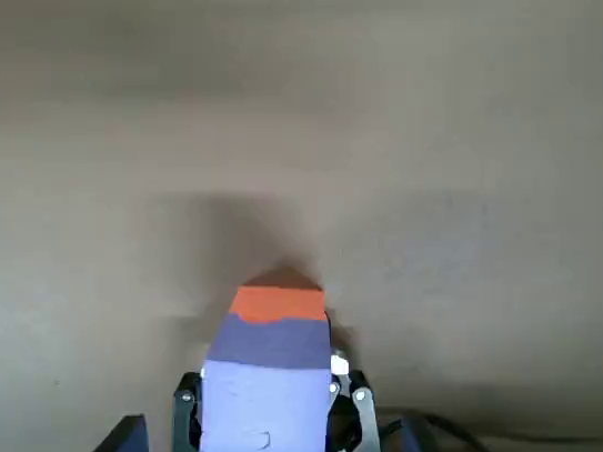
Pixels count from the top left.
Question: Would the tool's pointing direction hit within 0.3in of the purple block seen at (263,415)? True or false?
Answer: False

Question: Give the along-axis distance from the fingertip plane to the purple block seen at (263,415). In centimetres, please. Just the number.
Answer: 3.9

